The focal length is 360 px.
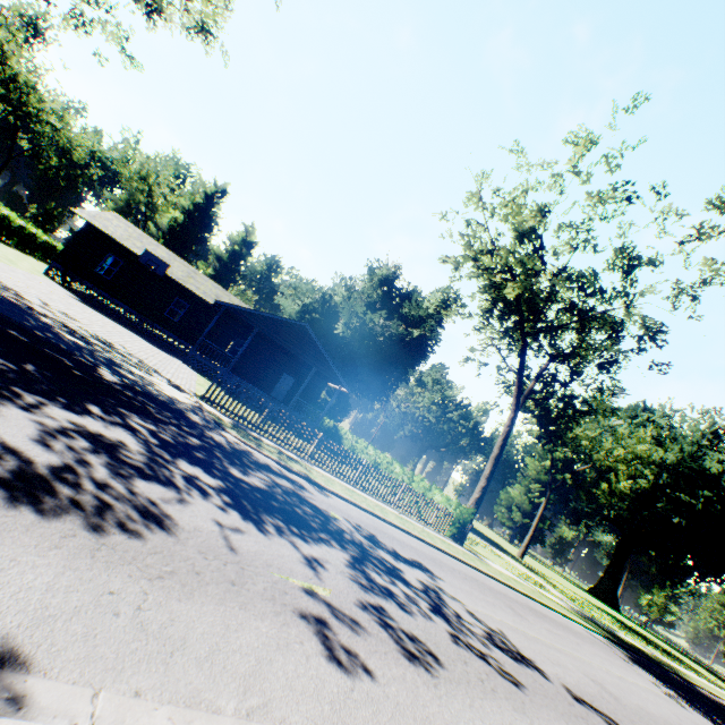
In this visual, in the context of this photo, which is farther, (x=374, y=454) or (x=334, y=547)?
(x=374, y=454)

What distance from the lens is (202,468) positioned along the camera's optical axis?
6672mm

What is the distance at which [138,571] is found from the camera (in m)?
3.23

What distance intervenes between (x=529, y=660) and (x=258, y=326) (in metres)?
22.0

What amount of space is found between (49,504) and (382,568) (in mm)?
6015

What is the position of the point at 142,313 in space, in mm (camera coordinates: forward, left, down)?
(26203, 15927, -3562)

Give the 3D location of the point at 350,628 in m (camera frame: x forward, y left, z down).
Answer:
(4.48, 0.15, 3.28)

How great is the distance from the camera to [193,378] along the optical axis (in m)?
18.6

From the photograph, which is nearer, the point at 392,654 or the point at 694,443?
the point at 392,654

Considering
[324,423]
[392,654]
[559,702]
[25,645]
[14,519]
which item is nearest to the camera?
[25,645]

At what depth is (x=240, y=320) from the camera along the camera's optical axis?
25797mm

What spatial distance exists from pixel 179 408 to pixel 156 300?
20.0 metres

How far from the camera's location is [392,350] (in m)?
42.8

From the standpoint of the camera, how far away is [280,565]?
4914 mm

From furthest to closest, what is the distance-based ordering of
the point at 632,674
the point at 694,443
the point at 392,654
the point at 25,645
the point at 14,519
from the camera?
the point at 694,443 > the point at 632,674 > the point at 392,654 > the point at 14,519 > the point at 25,645

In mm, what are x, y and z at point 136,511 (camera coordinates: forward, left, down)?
(4086, 2547, 1679)

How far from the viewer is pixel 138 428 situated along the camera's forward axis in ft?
21.8

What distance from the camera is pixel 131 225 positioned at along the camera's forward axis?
29.5 m

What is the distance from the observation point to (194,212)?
56.3m

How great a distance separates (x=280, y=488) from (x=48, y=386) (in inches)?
192

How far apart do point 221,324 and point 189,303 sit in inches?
107

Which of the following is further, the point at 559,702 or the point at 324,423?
the point at 324,423

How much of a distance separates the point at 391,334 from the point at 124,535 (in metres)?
38.1
